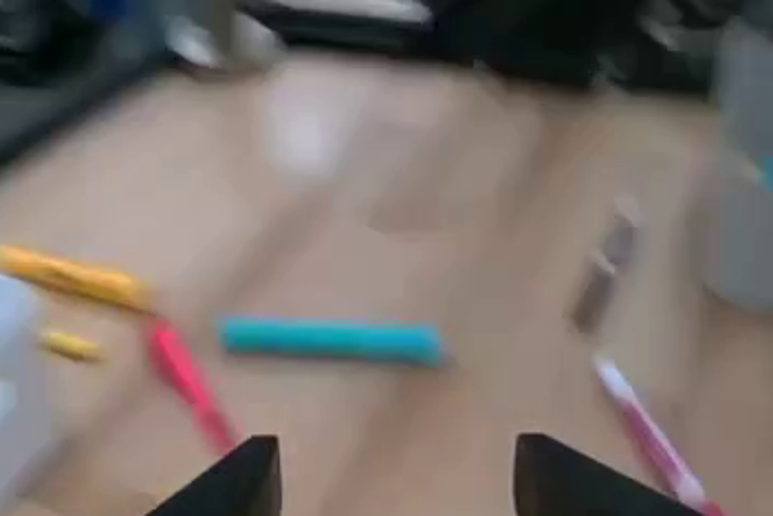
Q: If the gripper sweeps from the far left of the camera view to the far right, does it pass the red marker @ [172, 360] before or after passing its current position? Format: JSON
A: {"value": "before"}
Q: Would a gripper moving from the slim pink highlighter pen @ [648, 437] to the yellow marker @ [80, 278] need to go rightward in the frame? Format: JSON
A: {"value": "no"}
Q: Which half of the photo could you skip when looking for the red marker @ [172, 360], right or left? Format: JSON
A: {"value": "right"}
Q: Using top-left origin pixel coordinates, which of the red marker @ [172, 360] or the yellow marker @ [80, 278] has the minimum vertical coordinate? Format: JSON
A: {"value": "the yellow marker"}
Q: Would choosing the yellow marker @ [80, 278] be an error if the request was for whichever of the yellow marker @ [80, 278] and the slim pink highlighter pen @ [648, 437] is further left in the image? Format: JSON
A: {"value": "no"}
